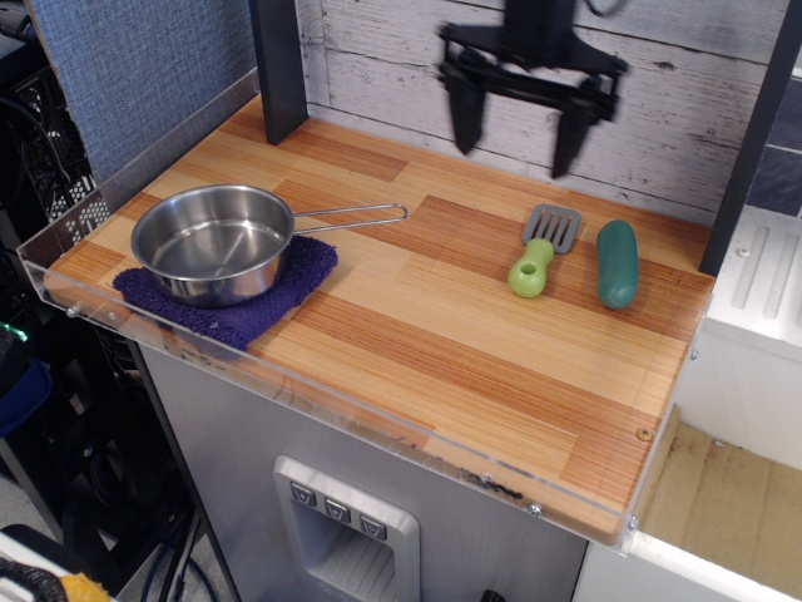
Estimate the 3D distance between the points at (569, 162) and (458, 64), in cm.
8.1
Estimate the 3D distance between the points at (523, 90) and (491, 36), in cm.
3.3
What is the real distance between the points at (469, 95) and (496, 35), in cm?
3.4
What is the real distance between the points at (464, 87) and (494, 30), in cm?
3.5
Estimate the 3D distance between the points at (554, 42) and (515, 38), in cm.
2.0
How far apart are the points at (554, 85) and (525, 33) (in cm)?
3.7
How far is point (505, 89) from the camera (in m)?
0.415
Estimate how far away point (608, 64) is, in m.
0.388
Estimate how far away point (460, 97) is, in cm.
42.0
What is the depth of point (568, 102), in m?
0.395
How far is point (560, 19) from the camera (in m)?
0.380
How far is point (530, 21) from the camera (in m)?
0.379
